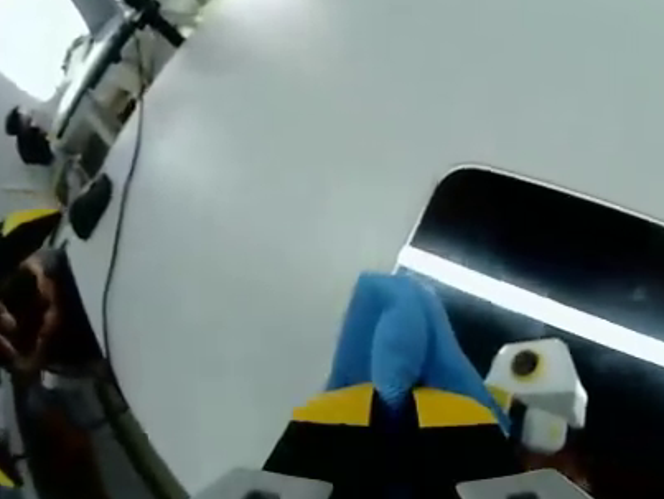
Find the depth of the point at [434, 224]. 14.8 cm
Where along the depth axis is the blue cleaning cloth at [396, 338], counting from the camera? 11.5 cm
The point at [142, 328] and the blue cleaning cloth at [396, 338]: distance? 22.6 cm
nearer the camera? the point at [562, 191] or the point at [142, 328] The point at [562, 191]
